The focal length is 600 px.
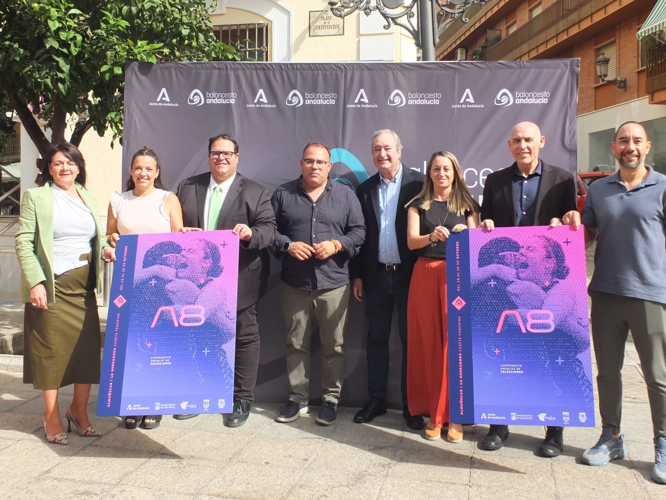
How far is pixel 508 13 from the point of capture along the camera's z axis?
93.6ft

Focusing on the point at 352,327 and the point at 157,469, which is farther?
the point at 352,327

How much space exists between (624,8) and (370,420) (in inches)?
781

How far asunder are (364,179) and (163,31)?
2.07 m

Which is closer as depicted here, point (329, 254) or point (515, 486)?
point (515, 486)

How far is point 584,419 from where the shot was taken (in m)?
3.31

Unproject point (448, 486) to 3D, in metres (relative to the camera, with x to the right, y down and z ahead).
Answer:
(0.62, 1.26, 3.17)

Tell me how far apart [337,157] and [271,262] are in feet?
3.14

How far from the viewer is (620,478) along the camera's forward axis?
129 inches

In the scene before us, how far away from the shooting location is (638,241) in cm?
328

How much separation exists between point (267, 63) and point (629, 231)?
9.38 ft

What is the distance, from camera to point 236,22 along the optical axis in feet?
34.2

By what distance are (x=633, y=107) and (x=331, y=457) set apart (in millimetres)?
19903

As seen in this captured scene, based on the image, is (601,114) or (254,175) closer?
(254,175)

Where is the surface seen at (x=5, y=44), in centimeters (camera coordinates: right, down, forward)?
(-242, -152, 444)

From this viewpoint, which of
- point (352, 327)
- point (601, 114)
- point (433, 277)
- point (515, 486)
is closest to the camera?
point (515, 486)

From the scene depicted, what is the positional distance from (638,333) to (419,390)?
141cm

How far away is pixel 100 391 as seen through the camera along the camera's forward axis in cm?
349

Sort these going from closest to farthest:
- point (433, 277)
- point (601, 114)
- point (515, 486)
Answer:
point (515, 486), point (433, 277), point (601, 114)

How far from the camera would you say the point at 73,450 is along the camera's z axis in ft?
12.1

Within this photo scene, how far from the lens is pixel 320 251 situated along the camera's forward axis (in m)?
3.95

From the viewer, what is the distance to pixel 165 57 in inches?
204

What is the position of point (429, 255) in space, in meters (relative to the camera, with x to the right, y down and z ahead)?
(0.63, 0.03, 3.86)
